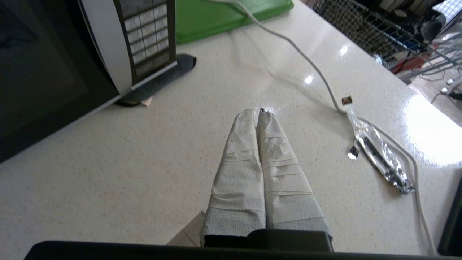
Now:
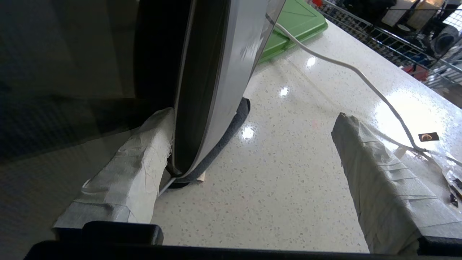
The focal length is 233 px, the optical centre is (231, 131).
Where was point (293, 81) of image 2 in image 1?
[243, 49]
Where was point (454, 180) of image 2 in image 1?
[363, 137]
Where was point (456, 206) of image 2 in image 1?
[355, 155]
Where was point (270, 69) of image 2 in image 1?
[226, 39]
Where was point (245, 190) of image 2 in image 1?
[175, 115]
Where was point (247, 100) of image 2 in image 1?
[194, 58]
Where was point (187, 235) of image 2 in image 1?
[128, 133]
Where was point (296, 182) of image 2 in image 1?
[216, 116]
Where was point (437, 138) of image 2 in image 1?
[352, 102]
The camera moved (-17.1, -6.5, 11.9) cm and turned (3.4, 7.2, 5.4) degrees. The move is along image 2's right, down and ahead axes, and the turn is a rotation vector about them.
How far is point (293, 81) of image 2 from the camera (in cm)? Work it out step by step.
In image 1: (243, 49)
Lens distortion: small
Without the rotation = (243, 49) rotated by (-3.4, -7.2, -5.4) degrees = (207, 65)
Shift in x = 207 - 293 = -86 px
Pixels from centre = 207 - 231 = -24 px
Depth = (focal length × move right - pixels from centre × move ahead) / shift = (233 × (-17.1) - (-24) × 11.9) / (-86) = (-3984.3 - (-285.6)) / (-86) = -3698.7 / (-86) = 43.0 cm
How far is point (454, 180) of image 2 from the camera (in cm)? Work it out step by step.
In image 1: (363, 137)
Lens distortion: too large to triangulate
Depth ≈ 39.7 cm
